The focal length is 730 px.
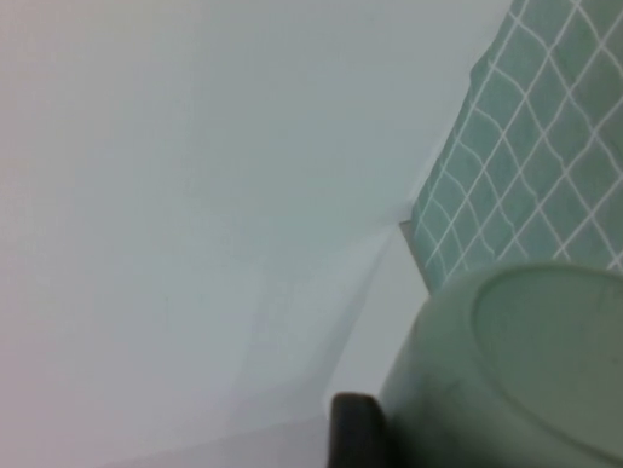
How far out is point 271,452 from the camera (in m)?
1.252

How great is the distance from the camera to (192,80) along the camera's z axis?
21.72 inches

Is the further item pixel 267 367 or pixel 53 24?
pixel 267 367

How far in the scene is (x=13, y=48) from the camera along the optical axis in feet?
1.524

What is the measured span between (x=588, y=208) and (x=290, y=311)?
45.8cm

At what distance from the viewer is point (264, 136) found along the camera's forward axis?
63.9cm

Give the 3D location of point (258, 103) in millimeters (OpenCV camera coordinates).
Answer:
(-44, -108, 601)

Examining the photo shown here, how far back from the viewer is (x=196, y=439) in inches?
48.24

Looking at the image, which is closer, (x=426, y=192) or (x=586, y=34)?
(x=586, y=34)

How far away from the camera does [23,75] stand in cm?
48.5

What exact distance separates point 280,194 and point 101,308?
23.4 centimetres

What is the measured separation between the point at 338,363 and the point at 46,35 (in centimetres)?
80.3

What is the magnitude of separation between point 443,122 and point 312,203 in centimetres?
15.3

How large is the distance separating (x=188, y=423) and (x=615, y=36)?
2.867 ft

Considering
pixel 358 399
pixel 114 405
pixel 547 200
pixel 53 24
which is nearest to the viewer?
pixel 358 399

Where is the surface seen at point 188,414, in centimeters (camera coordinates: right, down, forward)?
(-19.0, 27.9, 111.9)

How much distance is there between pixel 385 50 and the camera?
1.994 ft

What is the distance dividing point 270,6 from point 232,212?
0.243 metres

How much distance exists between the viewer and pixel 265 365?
107.2 centimetres

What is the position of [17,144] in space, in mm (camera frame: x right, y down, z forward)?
(-218, -66, 536)

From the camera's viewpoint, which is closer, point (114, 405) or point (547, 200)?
point (547, 200)

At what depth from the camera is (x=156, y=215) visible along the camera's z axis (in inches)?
26.52

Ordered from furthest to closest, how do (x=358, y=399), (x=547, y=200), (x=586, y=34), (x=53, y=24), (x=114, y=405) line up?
(x=114, y=405) → (x=547, y=200) → (x=586, y=34) → (x=53, y=24) → (x=358, y=399)
